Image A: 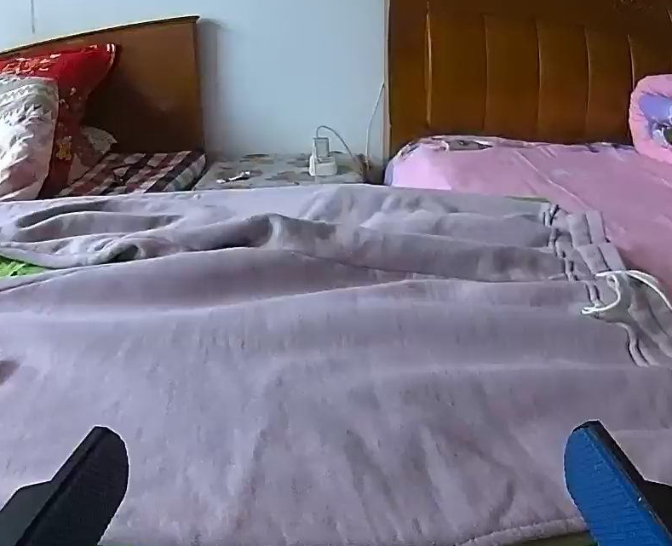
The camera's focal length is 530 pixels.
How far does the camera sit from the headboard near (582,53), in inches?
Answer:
Approx. 61.8 inches.
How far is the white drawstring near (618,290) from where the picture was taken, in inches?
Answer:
Approx. 13.2 inches.
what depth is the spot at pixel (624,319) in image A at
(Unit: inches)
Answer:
Approx. 12.5 inches.
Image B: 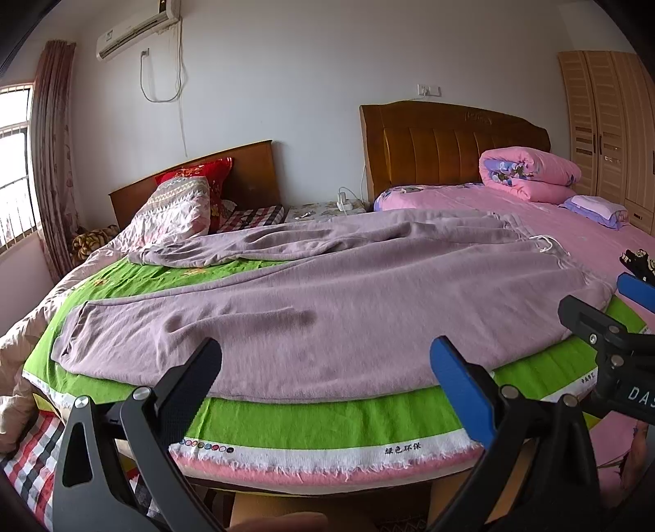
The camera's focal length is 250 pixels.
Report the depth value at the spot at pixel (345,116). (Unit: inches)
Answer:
Approx. 62.8 inches.
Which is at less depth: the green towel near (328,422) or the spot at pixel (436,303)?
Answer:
The green towel near (328,422).
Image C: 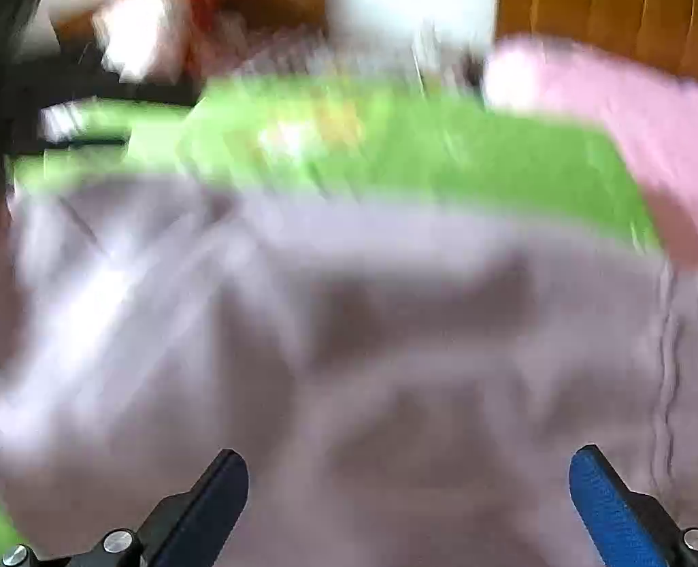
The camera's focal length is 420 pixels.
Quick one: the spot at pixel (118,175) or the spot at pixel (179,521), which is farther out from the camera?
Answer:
The spot at pixel (118,175).
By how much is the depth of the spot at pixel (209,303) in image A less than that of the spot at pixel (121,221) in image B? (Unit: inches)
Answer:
51.8 inches.
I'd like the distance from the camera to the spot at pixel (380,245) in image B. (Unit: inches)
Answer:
Approx. 15.3 inches.
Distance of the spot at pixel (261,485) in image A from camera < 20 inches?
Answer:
Yes.
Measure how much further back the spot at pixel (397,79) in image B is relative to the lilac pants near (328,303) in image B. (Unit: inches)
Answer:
Approx. 45.8 inches.
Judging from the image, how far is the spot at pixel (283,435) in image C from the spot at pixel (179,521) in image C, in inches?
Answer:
Approx. 4.2 inches.
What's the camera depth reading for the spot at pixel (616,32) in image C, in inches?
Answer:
Approx. 40.7 inches.
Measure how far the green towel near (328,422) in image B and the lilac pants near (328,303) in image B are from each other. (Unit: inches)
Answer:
Approx. 5.9 inches.
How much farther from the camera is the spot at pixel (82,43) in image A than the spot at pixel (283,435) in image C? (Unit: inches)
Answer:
57.2 inches.
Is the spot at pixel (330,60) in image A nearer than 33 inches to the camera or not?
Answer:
No.
